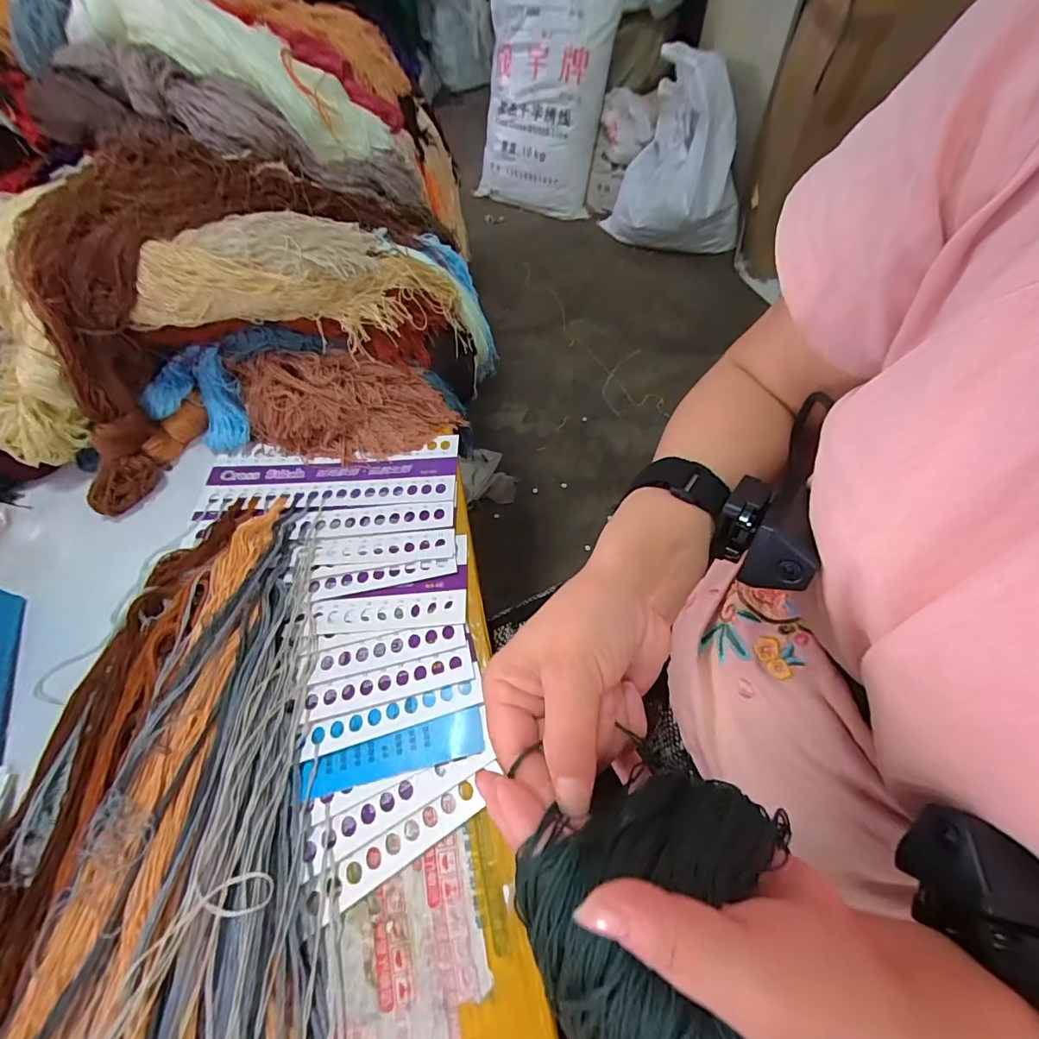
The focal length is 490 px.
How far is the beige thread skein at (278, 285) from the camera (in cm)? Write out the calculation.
Edge pixels: (136, 274), (458, 292)
Physical size ≈ 29.7 cm
Size in pixels = √((458 − 136)² + (292 − 274)²) = 323 px
Distance = focal length × physical size ÷ size in pixels = 490 × 29.7 ÷ 323 = 45.1 cm
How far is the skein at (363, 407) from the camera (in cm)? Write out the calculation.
Edge pixels: (249, 422), (461, 416)
Physical size ≈ 20.8 cm
Size in pixels = √((461 − 249)² + (422 − 416)²) = 212 px
Distance = focal length × physical size ÷ size in pixels = 490 × 20.8 ÷ 212 = 48.1 cm
